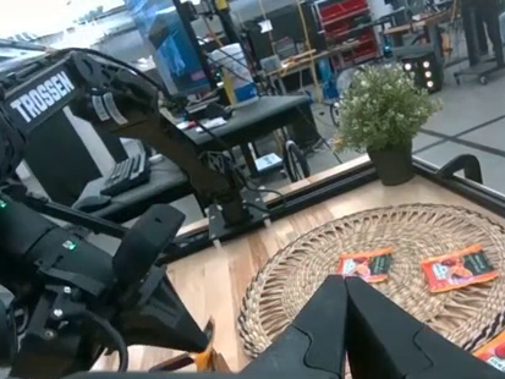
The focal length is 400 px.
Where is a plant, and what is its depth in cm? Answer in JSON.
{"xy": [387, 108], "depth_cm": 67.2}
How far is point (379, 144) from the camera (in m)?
0.704
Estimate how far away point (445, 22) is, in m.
4.742
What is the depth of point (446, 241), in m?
0.542
